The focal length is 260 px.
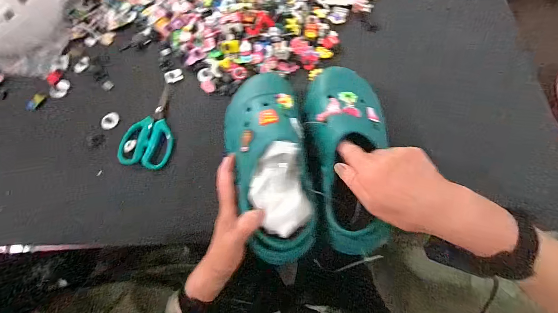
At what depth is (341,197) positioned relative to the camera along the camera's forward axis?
0.316 m

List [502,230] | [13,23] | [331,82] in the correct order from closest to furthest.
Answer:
[502,230], [331,82], [13,23]

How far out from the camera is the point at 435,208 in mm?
244

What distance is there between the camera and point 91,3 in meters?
0.521

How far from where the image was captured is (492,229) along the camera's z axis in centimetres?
24.0

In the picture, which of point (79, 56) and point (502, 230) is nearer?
point (502, 230)

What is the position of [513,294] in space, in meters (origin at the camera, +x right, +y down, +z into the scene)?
(0.256, 0.151, 0.287)

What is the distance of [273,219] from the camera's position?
29.5cm

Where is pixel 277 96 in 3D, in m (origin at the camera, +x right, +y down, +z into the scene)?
(-0.002, -0.083, 0.362)

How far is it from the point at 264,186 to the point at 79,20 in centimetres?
51.4

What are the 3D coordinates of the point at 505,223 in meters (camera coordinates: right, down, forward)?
(0.206, 0.062, 0.239)

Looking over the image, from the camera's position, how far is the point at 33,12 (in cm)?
45.8

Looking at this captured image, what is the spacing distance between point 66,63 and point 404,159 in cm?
59.2

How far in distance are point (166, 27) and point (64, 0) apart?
194 millimetres

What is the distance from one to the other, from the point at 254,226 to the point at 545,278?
1.004 feet

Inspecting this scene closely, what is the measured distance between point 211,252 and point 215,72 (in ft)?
1.009

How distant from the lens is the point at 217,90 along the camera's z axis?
0.468m

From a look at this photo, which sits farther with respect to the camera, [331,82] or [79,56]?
[79,56]

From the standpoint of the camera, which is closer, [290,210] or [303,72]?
[290,210]

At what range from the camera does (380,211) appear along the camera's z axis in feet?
0.856

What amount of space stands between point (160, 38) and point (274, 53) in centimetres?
22.0

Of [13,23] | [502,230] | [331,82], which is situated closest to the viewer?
[502,230]

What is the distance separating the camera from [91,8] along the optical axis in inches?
20.43
